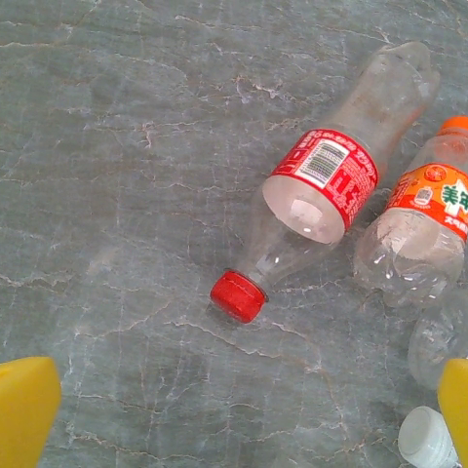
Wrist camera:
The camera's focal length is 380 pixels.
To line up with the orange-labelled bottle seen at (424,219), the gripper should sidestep right.
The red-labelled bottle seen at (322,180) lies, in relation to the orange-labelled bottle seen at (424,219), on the left side of it in the image.
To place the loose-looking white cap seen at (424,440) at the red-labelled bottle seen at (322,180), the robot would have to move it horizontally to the left in the image.
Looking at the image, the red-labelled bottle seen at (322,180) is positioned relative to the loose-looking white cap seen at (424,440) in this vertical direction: up.
